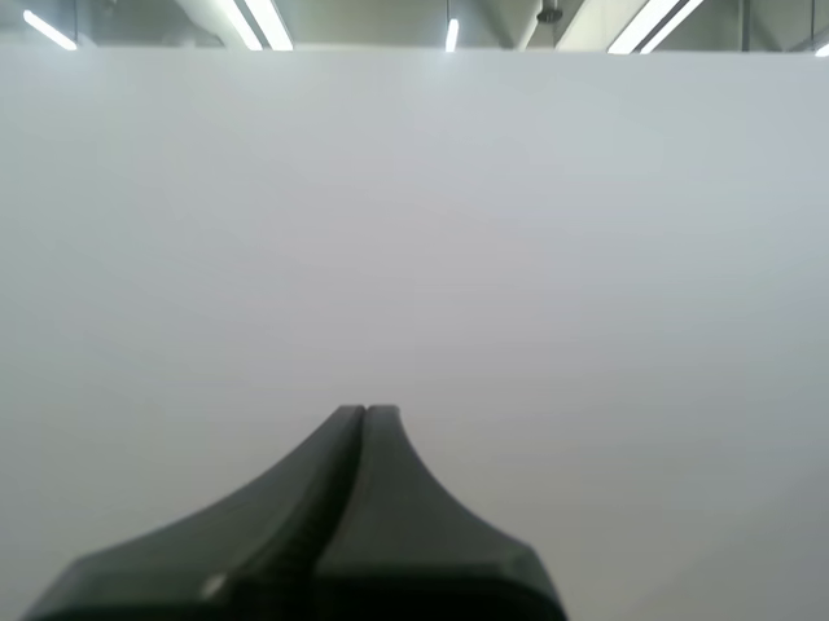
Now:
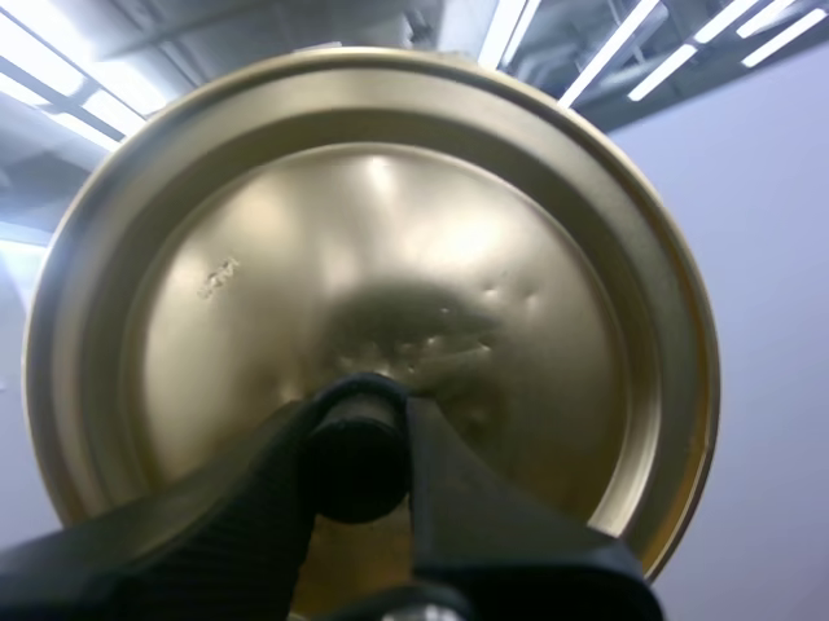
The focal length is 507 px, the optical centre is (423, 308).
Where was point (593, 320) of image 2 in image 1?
out of view
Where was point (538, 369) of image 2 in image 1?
out of view
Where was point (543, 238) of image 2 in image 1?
out of view
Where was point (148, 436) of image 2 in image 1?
out of view
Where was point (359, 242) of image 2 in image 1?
out of view
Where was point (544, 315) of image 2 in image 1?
out of view
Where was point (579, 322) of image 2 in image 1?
out of view
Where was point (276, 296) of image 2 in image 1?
out of view
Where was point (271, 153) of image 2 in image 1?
out of view
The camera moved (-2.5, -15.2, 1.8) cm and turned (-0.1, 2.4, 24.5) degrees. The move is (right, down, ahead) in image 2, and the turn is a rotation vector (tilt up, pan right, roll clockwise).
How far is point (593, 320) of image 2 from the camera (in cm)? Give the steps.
Same point in image 1: out of view, so can't triangulate
Estimated depth ≈ 13.3 cm
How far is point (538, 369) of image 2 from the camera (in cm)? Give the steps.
Same point in image 1: out of view, so can't triangulate
Estimated depth ≈ 13.2 cm
